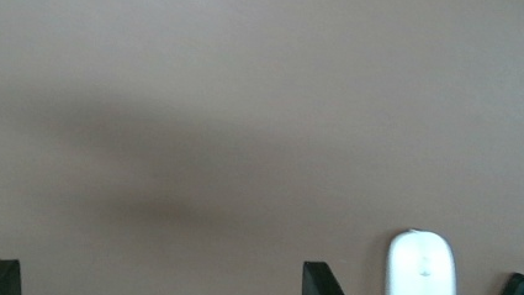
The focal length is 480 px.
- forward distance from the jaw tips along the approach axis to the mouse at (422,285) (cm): 24.5
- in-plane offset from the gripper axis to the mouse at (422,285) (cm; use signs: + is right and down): [+21.3, +13.1]
